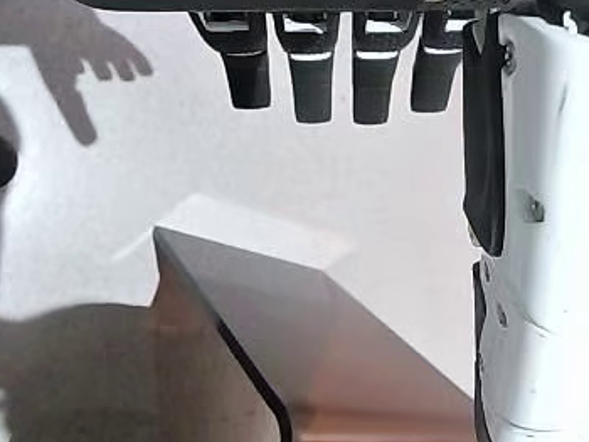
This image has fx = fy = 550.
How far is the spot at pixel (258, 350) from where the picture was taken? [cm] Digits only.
43.3
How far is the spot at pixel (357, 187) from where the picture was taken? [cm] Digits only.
78.4
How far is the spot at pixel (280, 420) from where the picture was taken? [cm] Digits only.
36.7
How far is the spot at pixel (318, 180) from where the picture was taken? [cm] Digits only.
74.7
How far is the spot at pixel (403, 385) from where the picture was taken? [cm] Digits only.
49.4
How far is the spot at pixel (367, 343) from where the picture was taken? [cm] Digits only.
56.6
